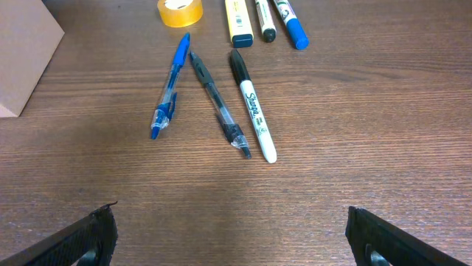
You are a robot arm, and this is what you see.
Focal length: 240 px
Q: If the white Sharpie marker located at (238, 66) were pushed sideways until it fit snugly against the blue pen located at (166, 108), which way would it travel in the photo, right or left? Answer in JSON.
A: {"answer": "left"}
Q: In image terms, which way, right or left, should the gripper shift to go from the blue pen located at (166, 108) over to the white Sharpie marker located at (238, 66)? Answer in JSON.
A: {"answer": "right"}
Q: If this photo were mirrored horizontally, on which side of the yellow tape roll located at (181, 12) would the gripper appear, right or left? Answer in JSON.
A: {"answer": "left"}
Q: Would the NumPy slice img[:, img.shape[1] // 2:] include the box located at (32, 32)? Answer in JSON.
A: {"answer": "no"}
